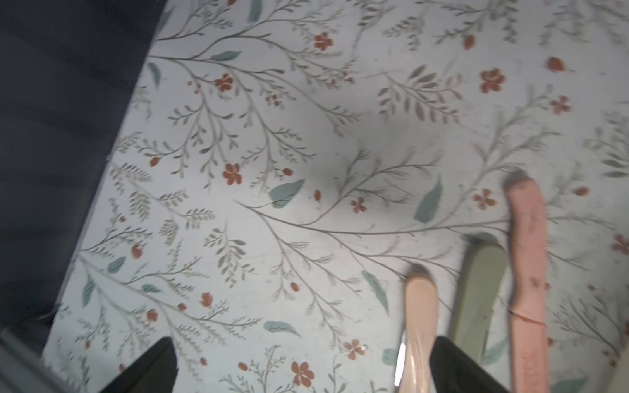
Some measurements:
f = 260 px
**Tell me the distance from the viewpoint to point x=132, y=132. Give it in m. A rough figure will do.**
It's 0.24 m away.

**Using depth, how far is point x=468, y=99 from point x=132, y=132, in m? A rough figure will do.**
My estimate is 0.29 m.

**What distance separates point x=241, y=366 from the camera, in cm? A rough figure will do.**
It's 21 cm away.

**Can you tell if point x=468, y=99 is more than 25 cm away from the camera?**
No.

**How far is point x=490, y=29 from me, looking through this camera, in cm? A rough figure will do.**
Point x=490, y=29 sits about 20 cm away.

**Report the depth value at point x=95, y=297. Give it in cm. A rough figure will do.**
Around 24 cm.

